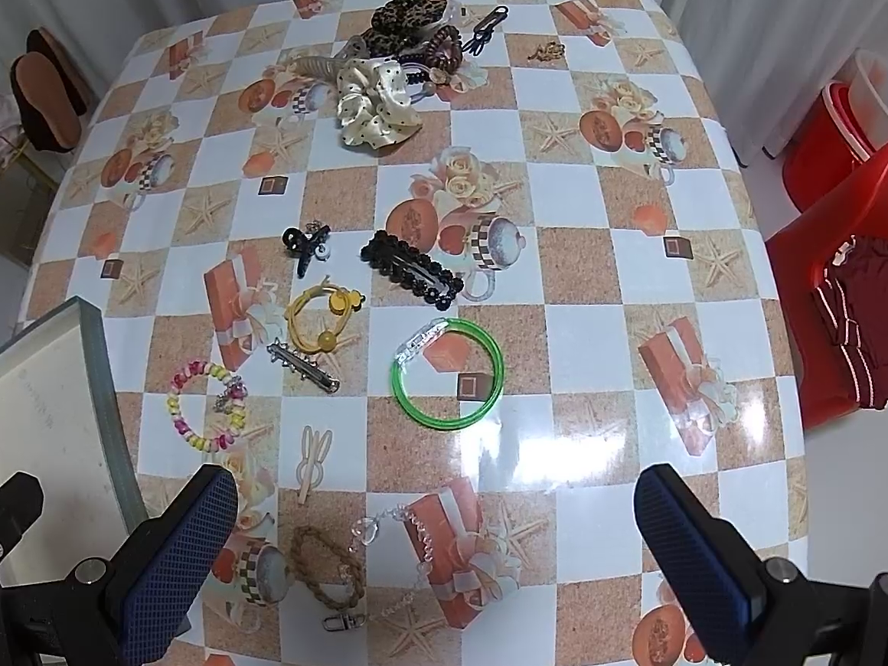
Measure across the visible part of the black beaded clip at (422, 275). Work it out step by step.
Actual span ≈ 7.9 cm
Opposite edges: (369, 242), (454, 296)
Span in the image = √((454 − 369)² + (296 − 242)²) = 101 px
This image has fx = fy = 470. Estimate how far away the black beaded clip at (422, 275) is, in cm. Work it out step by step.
Depth = focal length × actual span ÷ span in the image = 470 × 7.9 ÷ 101 = 36.8 cm
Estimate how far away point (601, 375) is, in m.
0.325
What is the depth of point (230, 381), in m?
0.329
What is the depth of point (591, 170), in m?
0.381
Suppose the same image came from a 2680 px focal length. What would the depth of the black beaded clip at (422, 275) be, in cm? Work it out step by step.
Depth = focal length × actual span ÷ span in the image = 2680 × 7.9 ÷ 101 = 209.6 cm
